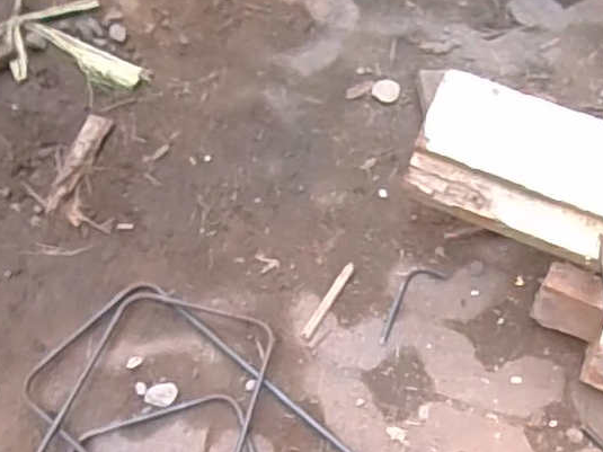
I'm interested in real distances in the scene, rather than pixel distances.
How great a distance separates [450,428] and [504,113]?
11.46 inches

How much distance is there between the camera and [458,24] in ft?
2.737

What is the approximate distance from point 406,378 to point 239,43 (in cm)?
43.1

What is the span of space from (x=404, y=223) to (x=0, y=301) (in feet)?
1.338

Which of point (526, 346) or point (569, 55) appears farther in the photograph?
point (569, 55)

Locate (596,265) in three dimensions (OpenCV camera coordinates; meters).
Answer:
(0.244, 0.032, 0.562)

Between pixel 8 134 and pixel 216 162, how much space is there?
9.09 inches

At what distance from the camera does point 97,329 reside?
28.37 inches

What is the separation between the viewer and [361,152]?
77.5cm

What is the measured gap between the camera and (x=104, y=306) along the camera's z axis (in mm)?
732

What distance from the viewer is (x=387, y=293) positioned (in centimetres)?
70.8

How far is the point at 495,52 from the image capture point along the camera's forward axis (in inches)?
31.91

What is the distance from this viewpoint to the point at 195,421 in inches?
26.54

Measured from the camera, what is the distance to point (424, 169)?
61.9 cm

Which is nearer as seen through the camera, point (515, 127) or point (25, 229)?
point (515, 127)

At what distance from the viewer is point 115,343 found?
71.5 cm

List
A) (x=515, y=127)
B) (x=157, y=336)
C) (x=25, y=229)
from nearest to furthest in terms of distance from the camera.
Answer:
(x=515, y=127)
(x=157, y=336)
(x=25, y=229)

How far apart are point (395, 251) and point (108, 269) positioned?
29.0 cm

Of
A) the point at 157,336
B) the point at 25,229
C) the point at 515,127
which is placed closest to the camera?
the point at 515,127

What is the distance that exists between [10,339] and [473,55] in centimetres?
57.2

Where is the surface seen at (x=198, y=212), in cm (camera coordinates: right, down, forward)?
(-10.3, -1.2, 77.2)

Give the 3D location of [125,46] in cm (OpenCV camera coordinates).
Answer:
(-19.3, -19.9, 87.2)
